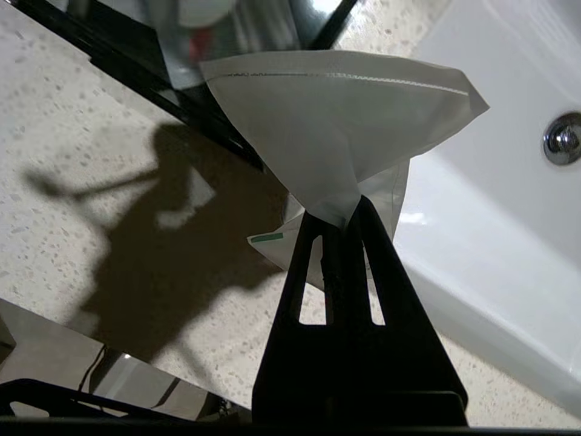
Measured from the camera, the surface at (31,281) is 249 mm away.
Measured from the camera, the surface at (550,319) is 466 mm away.
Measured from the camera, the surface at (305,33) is 223 mm away.
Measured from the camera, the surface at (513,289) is 456 mm away.
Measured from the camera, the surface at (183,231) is 250 mm away.
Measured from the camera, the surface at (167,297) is 263 mm away.
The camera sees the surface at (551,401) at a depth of 340 mm.
